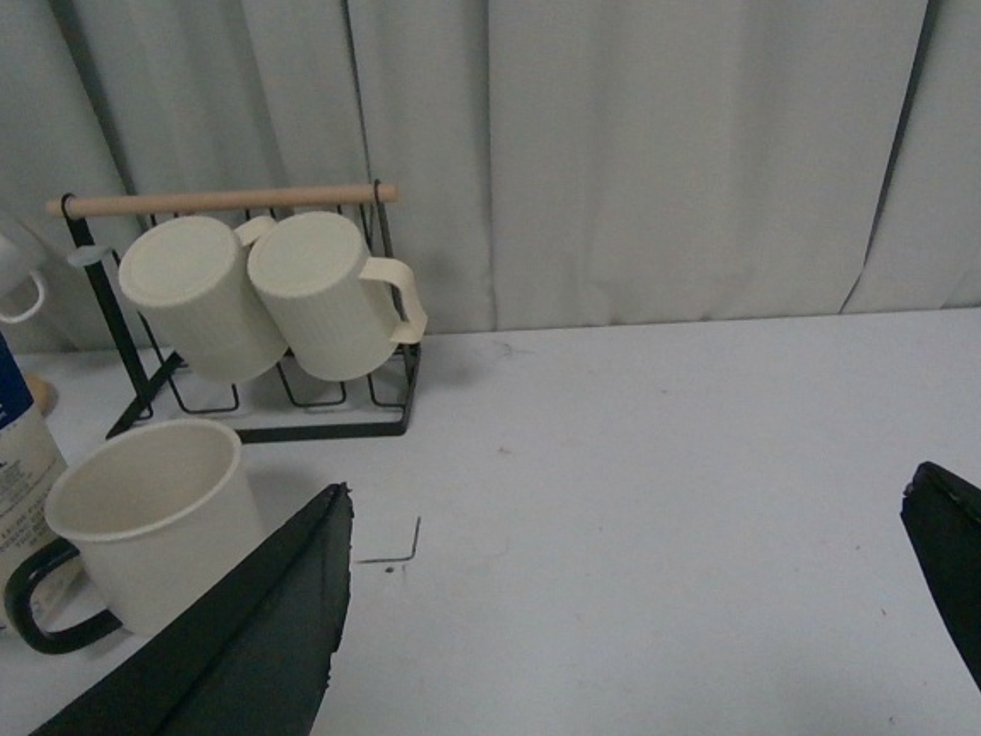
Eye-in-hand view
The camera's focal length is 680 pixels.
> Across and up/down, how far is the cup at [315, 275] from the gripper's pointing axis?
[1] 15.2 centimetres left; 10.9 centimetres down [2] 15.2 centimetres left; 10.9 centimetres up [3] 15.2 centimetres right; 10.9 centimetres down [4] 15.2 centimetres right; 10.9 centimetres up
1
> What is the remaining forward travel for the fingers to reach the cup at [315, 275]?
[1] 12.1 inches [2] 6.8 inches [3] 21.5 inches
1
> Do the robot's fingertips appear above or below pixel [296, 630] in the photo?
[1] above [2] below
1
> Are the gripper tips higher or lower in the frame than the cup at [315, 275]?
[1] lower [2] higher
1
